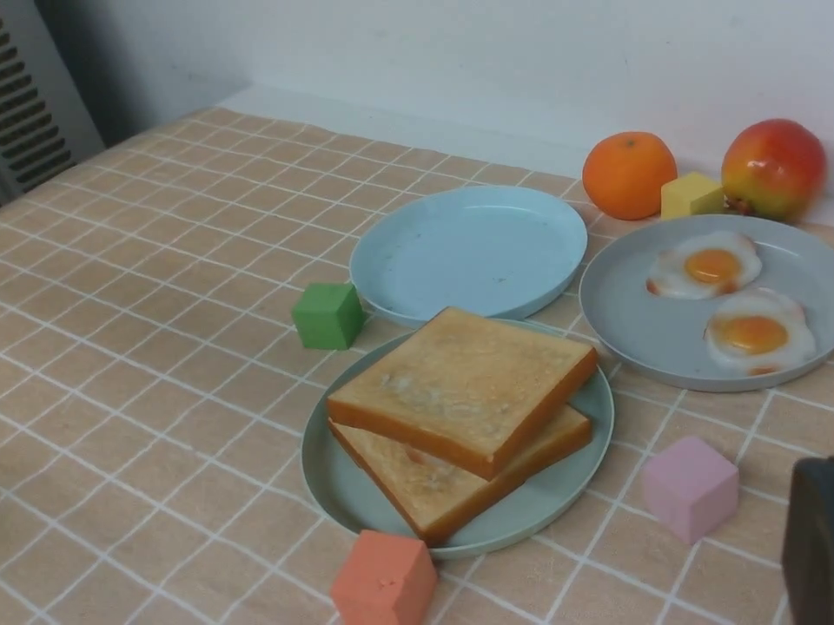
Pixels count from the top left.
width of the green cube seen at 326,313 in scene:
0.050 meters
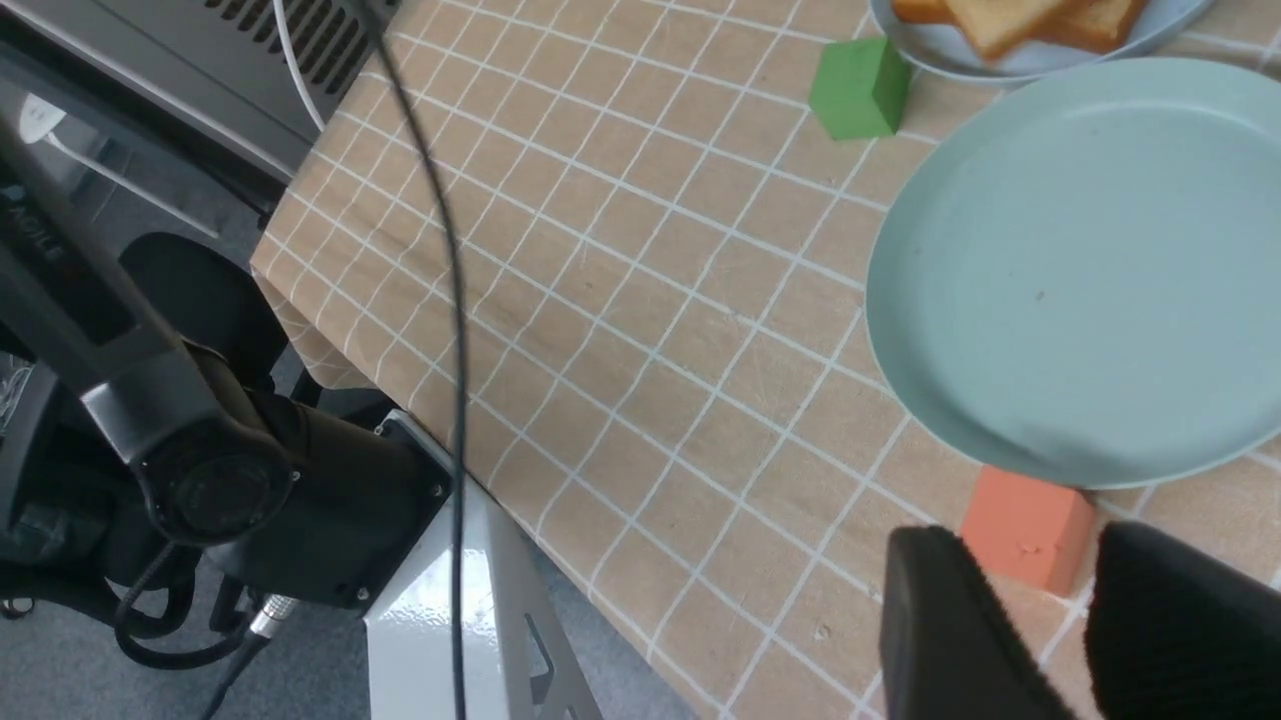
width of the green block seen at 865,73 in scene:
0.049 meters
